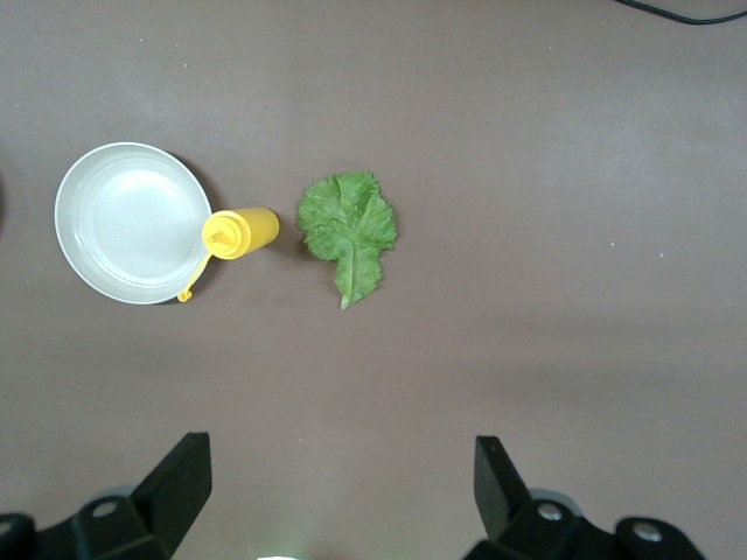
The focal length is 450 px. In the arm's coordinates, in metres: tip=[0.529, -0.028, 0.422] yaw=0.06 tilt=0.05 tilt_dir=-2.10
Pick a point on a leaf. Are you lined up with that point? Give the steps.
Leaf: pixel (346, 221)
Where the gripper would land: (374, 276)
Offset right in the image: about -0.034 m
Offset up in the image: about 0.069 m
Image right, in the arm's axes = (cos(yaw), sin(yaw)) = (cos(0.06), sin(0.06)) = (0.998, 0.060)
Image up, in the arm's axes = (-sin(yaw), cos(yaw)) = (-0.060, 0.998)
Move = offset right * image right + offset up * image up = -0.034 * (0.998, 0.060) + 0.069 * (-0.060, 0.998) = (-0.038, 0.067) m
Target = tip + move = (0.529, -0.028) + (-0.038, 0.067) = (0.491, 0.039) m
Length of the move = sqrt((-0.038)^2 + 0.067^2) = 0.077 m
Lined up (within 0.02 m)? 0.077 >= 0.02, so no
